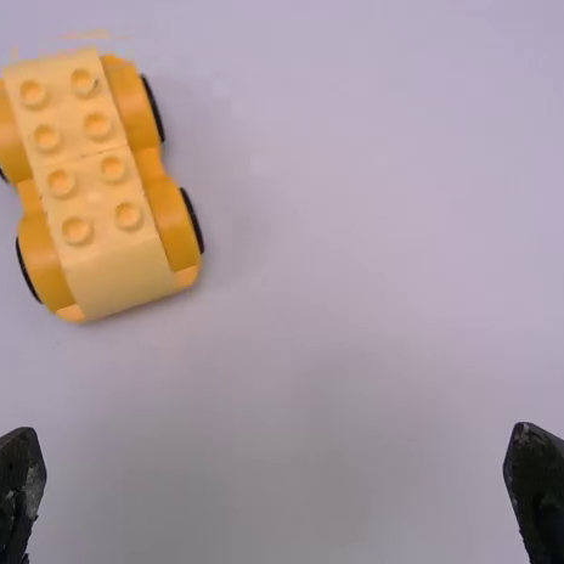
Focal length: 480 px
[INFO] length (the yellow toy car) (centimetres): 9
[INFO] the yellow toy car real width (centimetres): 5
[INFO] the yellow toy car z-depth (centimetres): 15
